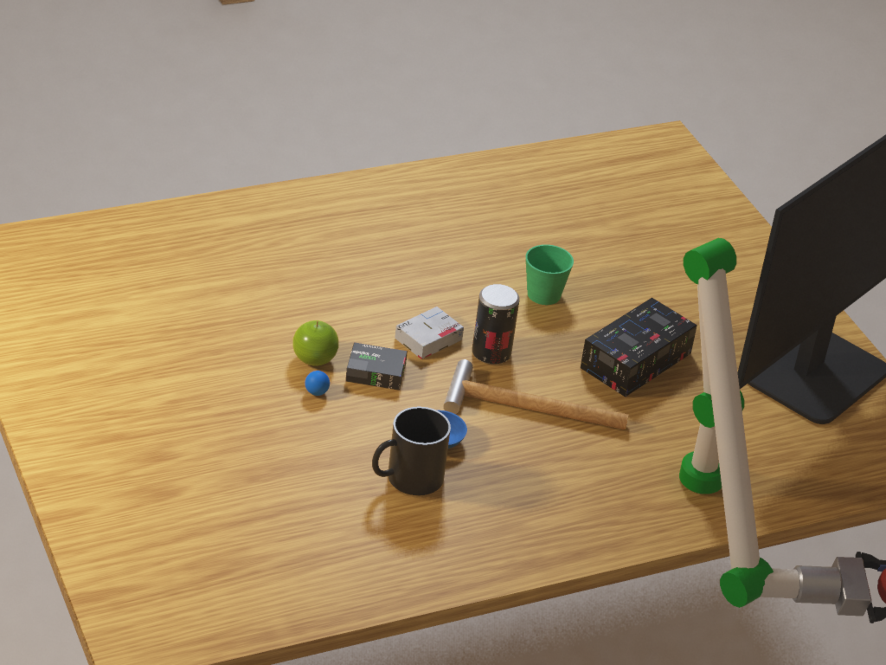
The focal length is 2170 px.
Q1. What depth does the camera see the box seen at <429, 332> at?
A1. 3.58 meters

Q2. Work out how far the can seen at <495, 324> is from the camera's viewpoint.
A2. 3.52 meters

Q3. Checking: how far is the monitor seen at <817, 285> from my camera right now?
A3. 3.42 meters

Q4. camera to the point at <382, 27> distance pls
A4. 6.10 meters

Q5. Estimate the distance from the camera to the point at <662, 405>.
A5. 3.53 meters

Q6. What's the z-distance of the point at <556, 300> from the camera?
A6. 3.72 meters

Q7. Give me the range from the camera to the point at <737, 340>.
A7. 3.69 meters

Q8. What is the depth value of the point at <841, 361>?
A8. 3.65 meters

